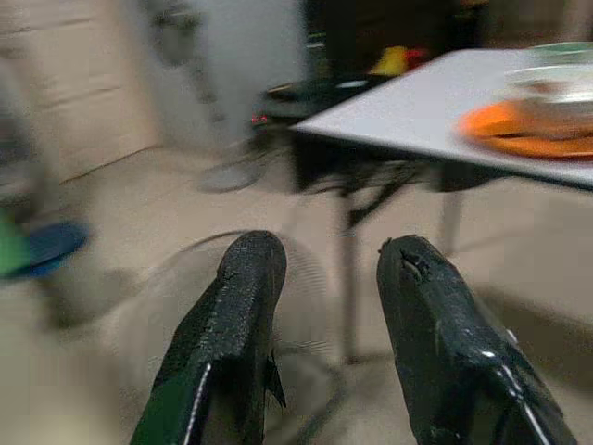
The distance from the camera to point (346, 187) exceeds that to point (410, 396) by 68 cm.
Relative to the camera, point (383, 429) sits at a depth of 86 cm.
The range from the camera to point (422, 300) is 7 cm.
